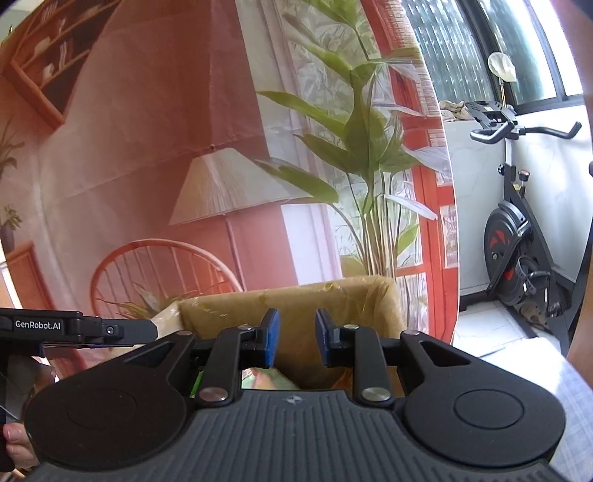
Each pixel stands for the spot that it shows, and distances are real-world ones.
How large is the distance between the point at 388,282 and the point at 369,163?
11.88 inches

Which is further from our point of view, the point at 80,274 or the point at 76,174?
the point at 80,274

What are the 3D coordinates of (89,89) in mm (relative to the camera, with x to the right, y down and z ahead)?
(-458, -353, 419)

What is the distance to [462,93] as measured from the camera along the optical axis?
4.370ft

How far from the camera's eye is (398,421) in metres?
0.05

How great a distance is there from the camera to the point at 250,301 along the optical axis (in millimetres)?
344

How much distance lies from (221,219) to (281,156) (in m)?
0.17

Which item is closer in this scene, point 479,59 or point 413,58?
point 413,58

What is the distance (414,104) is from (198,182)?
46.9cm

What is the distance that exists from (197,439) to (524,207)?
1268mm

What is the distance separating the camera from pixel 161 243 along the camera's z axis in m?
0.52

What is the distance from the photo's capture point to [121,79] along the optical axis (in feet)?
1.40

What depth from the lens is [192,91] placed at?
0.45 m

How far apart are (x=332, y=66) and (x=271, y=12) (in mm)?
185

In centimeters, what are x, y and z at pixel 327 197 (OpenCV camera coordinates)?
(6.5, -9.5, 52.6)

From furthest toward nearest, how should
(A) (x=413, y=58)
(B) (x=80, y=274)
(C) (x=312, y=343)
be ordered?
(B) (x=80, y=274)
(A) (x=413, y=58)
(C) (x=312, y=343)

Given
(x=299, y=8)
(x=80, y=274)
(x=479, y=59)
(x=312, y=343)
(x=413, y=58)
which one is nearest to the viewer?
(x=312, y=343)

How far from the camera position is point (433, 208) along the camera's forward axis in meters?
0.55

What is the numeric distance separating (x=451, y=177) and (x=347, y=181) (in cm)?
24.7

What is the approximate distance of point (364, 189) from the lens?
0.52 meters

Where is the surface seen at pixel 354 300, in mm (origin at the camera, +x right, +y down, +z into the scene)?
(69, 61, 308)

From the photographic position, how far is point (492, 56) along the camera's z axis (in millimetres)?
991

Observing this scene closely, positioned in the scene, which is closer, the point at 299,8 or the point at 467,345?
the point at 299,8
